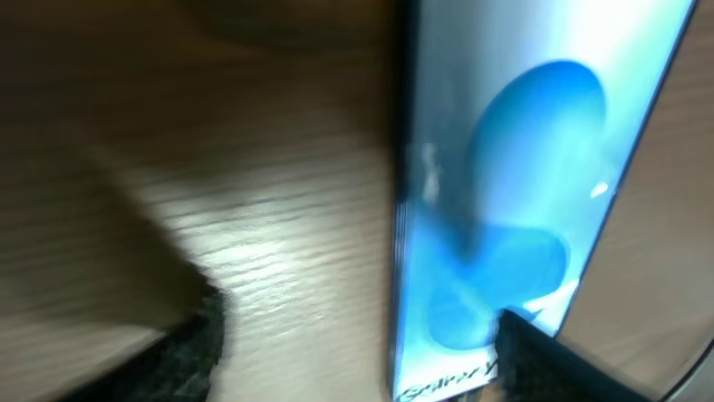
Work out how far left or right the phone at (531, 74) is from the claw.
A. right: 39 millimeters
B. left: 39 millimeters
A

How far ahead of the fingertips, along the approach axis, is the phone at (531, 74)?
14 millimeters.

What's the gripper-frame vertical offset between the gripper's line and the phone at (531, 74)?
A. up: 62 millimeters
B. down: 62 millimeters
A

